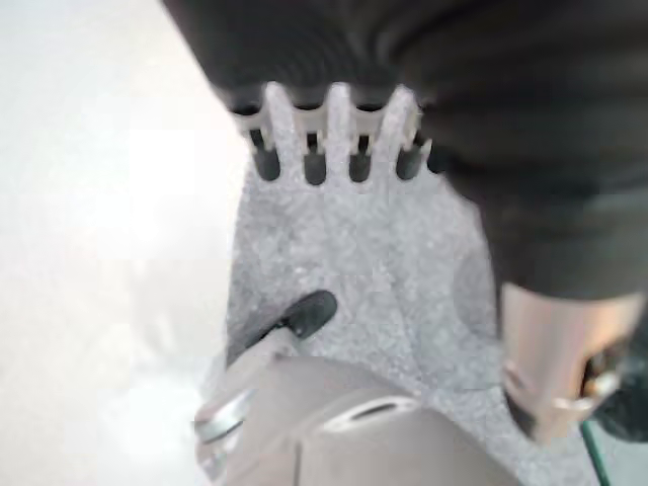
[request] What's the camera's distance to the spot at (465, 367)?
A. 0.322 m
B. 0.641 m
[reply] B.
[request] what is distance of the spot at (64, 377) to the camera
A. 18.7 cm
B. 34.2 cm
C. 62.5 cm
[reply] C.
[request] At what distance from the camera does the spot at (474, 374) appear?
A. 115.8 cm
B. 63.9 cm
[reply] B.
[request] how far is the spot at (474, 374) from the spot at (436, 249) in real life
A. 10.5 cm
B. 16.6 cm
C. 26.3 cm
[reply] C.
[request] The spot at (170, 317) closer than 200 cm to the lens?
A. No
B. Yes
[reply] B.
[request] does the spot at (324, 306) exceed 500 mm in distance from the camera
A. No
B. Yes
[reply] B.
